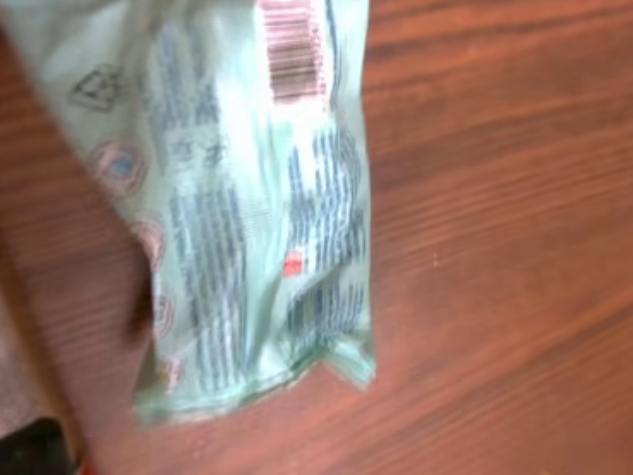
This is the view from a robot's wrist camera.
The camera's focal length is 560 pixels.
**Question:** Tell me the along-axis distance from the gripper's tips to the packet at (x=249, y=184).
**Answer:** 6.4 cm along the approach axis.

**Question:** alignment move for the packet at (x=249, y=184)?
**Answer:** I'd say 2.6 cm to the left and 2.6 cm up.

